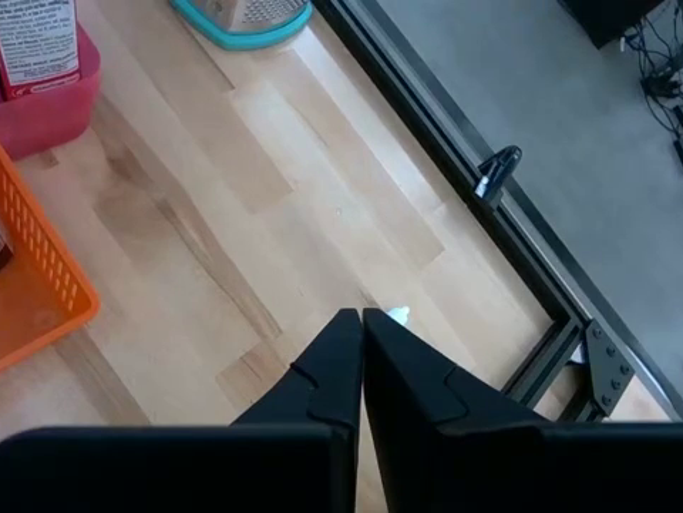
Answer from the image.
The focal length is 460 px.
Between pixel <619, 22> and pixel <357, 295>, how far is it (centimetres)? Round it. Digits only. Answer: 256
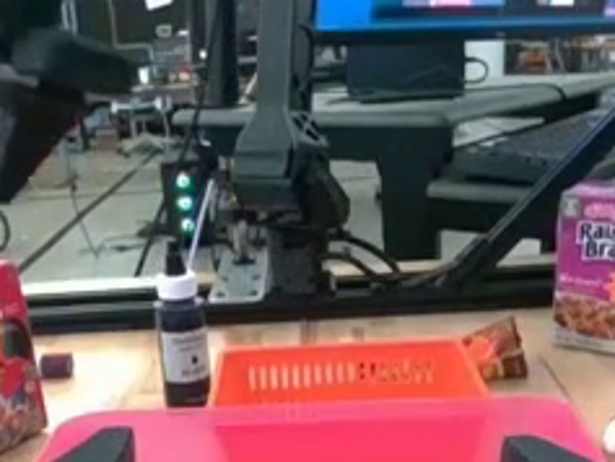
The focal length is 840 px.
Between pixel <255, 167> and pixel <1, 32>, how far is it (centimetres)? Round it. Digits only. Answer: 29
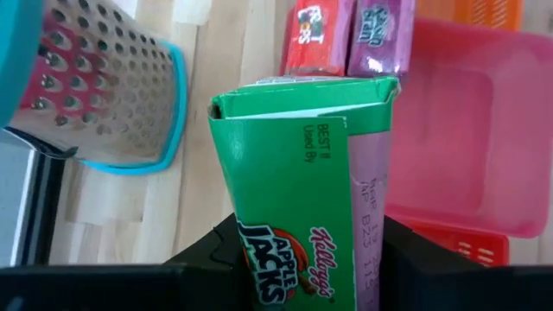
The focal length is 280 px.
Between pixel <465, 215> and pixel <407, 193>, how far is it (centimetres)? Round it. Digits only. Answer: 7
